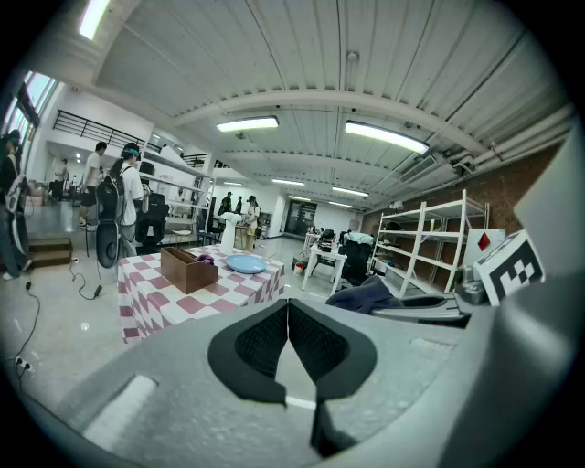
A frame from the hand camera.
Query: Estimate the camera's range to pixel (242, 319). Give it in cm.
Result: 6.9
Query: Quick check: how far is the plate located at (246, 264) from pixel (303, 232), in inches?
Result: 182.5
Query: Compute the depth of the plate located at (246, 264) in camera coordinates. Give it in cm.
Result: 82.6
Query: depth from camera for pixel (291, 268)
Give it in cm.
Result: 329.1
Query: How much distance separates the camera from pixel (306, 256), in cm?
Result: 317.0
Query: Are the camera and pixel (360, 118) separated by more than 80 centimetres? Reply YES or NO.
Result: YES.
